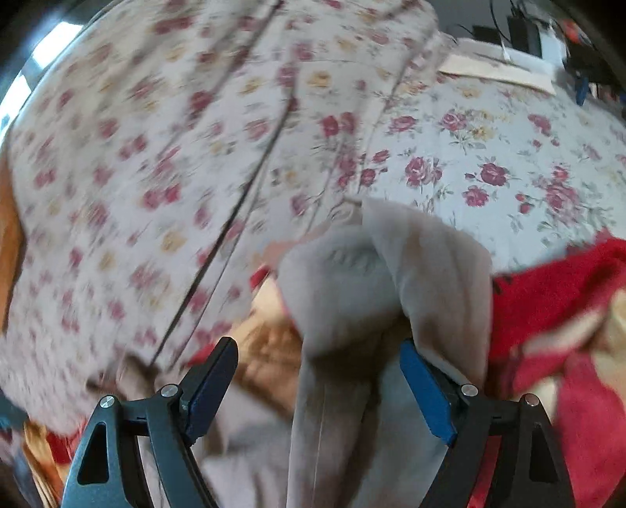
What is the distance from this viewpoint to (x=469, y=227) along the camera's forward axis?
0.436 ft

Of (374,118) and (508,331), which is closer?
(508,331)

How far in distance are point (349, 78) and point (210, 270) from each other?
0.827ft

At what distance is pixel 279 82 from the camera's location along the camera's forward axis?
183 millimetres

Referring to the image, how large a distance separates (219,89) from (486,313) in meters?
0.30

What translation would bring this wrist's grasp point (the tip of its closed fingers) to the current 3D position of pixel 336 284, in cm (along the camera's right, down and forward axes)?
(1.0, -3.2, -0.2)

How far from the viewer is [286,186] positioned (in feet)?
0.70

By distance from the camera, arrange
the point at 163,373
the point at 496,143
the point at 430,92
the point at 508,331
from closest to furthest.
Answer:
the point at 508,331 < the point at 496,143 < the point at 430,92 < the point at 163,373

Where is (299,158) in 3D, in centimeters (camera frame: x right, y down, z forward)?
(-1.4, -11.1, 20.8)

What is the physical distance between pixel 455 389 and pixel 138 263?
0.945 ft

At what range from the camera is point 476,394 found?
0.06m

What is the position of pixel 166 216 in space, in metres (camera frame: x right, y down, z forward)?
(-0.152, -0.061, 0.208)

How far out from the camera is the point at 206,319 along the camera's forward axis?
0.800 ft

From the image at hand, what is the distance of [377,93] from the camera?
0.670ft

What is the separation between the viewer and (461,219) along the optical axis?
0.455ft

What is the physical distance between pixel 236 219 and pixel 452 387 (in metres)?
0.21

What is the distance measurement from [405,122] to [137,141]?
0.29 meters

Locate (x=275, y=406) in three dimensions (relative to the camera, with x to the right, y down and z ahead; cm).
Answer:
(-3.2, 10.4, 17.2)

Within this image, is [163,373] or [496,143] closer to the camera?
[496,143]

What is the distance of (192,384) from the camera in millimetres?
70

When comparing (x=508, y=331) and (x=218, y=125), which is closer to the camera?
(x=508, y=331)

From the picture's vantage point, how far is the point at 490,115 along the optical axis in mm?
135

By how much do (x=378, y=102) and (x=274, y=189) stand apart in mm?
154

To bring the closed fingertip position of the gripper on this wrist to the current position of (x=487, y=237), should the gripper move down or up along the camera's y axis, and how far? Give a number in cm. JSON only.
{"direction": "up", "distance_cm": 6.1}

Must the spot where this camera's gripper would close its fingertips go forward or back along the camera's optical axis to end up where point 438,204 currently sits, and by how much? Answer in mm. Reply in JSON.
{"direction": "forward", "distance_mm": 26}

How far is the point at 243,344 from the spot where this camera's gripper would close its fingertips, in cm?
13.5

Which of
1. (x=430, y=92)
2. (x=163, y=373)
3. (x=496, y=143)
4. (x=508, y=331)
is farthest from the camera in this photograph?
(x=163, y=373)
